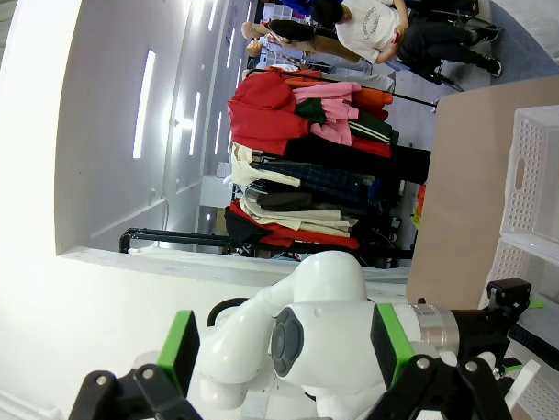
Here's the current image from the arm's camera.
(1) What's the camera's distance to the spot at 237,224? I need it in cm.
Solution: That's 200.0 centimetres.
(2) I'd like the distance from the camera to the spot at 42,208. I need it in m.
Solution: The spot at 42,208 sits about 1.691 metres away.
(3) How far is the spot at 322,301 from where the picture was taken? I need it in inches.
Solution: About 11.7 inches from the camera.
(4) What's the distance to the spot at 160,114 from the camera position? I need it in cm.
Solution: I'd estimate 356.3 centimetres.
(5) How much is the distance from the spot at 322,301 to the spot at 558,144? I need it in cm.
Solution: Approximately 47.1 centimetres.
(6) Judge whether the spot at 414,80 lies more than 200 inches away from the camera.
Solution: no
